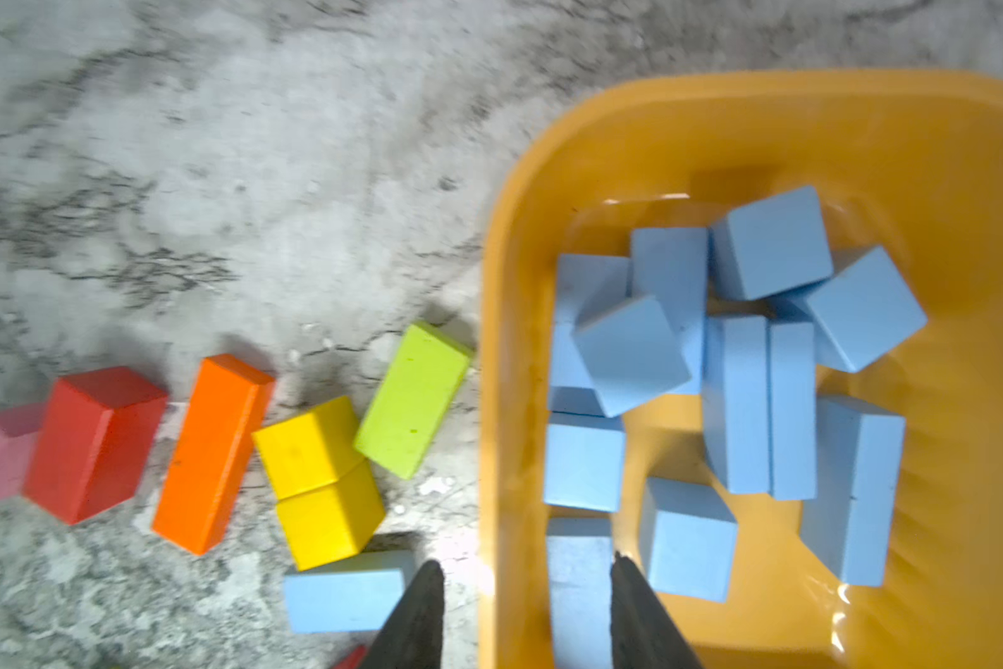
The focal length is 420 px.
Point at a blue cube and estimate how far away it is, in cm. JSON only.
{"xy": [584, 445], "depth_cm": 16.1}
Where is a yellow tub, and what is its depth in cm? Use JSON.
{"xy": [950, 171], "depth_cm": 13.0}
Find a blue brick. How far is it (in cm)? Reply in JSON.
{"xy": [689, 524], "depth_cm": 16.0}
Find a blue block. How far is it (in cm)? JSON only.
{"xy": [769, 239], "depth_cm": 14.6}
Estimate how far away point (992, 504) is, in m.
0.134
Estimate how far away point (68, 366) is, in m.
0.222
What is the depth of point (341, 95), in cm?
19.2
